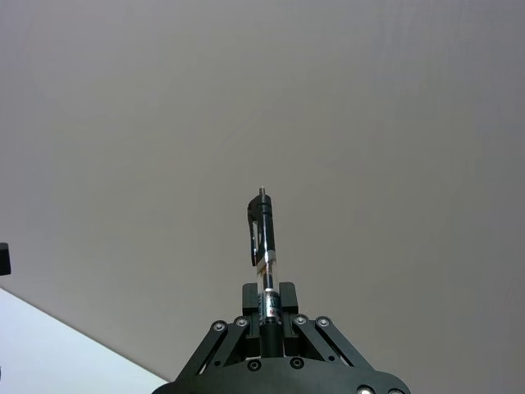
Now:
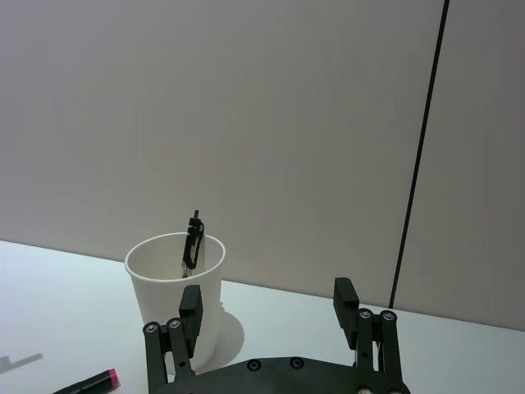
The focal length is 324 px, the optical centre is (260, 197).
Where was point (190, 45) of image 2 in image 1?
[302, 111]
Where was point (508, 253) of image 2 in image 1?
out of view
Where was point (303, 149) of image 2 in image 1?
[450, 284]
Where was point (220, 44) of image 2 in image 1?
[345, 115]
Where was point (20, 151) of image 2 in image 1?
[71, 203]
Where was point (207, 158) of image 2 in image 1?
[292, 263]
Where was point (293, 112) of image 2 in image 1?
[443, 224]
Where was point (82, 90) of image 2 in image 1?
[154, 147]
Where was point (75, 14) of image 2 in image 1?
[170, 63]
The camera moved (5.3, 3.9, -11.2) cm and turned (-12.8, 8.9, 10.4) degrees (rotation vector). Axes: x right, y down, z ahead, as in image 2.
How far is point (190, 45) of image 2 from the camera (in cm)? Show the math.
Match in image 1: (302, 111)
Lens distortion: small
Corrected for the turn = (302, 111) rotated by (12.8, -8.9, -10.4) degrees = (228, 26)
Shift in x = 228 - 190 = 38 px
Pixels from centre = 228 - 260 = -32 px
Depth = (focal length * move right - pixels from centre * move ahead) / shift = (324 * 5.3 - (-32) * (-11.2)) / 38 = (1717.2 - 358.4) / 38 = 1358.8 / 38 = 35.8 cm
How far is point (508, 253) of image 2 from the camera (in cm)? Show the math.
Match in image 1: out of view, so can't triangulate
Depth ~ 33.6 cm
